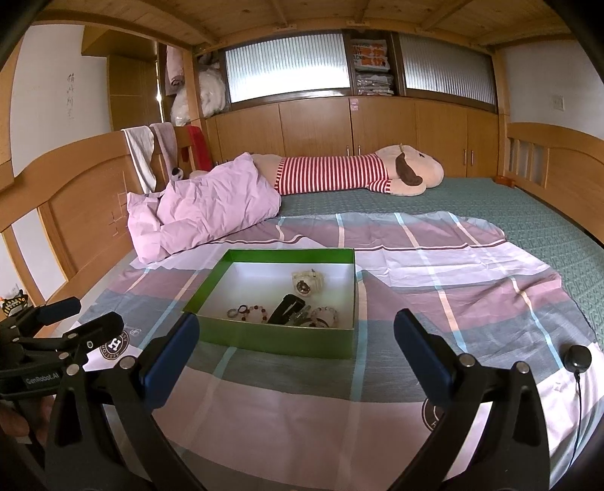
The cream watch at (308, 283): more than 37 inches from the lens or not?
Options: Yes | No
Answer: No
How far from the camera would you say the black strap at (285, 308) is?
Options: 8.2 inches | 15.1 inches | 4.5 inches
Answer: 15.1 inches
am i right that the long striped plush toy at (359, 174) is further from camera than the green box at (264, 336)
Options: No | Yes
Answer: Yes
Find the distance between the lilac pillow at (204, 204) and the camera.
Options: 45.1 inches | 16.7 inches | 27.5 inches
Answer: 27.5 inches
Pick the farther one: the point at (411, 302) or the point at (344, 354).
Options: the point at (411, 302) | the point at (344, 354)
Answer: the point at (411, 302)
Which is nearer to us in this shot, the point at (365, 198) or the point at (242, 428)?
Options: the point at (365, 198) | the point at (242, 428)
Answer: the point at (242, 428)
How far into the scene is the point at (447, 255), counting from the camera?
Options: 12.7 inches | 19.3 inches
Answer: 19.3 inches
